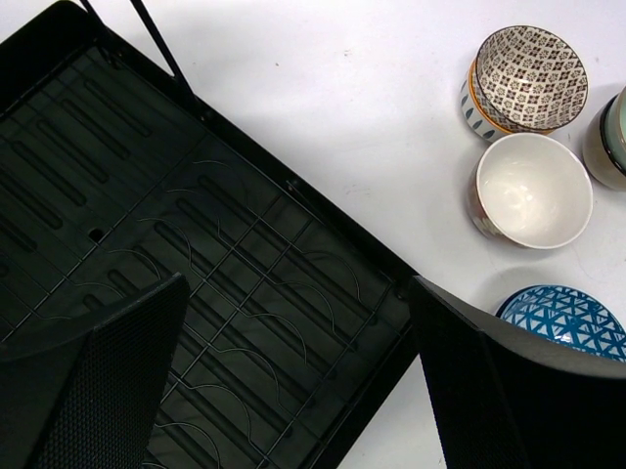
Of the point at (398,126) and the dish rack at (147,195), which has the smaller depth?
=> the dish rack at (147,195)
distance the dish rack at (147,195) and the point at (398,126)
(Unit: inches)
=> 10.9 inches
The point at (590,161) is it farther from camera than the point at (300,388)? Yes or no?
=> yes
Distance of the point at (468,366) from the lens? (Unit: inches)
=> 3.6 inches
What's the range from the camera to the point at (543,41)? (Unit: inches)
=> 15.5 inches
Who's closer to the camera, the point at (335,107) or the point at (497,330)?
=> the point at (497,330)
